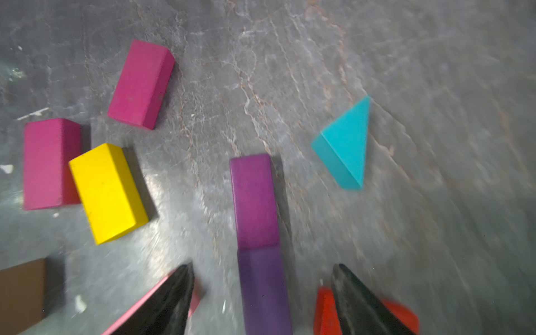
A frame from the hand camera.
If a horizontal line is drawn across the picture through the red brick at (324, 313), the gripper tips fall above it.
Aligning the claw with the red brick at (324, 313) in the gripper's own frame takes 39 mm right and 44 mm down.
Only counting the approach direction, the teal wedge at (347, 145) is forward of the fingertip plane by 48 mm.
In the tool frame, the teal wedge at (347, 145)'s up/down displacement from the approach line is 47 mm up.
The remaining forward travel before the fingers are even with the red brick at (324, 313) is 6 mm.
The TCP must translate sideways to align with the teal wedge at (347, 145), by 52 mm right.
